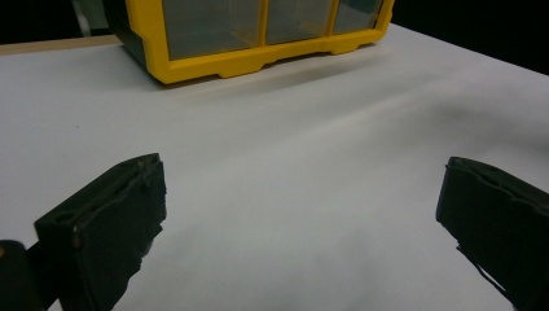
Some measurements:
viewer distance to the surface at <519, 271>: 62 mm.
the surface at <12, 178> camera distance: 179 mm.
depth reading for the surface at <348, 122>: 281 mm.
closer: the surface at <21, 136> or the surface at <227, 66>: The surface at <21, 136>.
